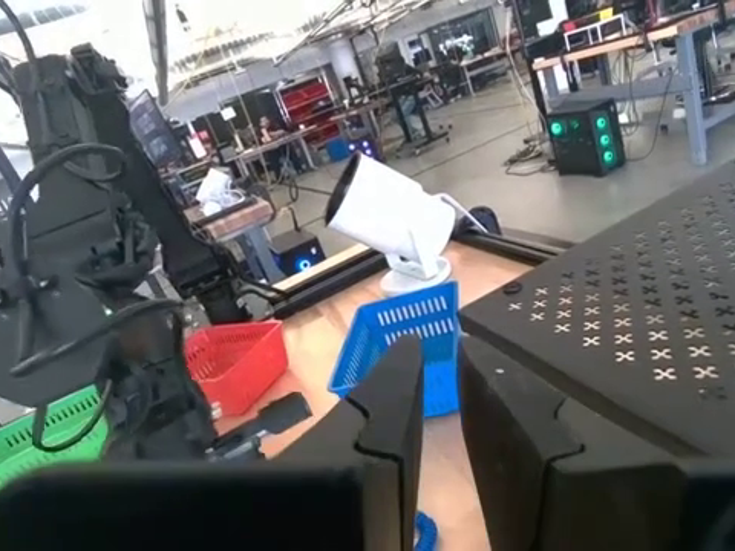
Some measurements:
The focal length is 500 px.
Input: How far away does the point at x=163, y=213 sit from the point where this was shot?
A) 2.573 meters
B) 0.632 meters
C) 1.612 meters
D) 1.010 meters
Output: B) 0.632 meters
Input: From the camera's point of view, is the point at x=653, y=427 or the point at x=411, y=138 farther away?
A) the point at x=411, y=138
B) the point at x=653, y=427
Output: A) the point at x=411, y=138
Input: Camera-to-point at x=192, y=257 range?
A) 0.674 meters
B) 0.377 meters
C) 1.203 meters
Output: A) 0.674 meters
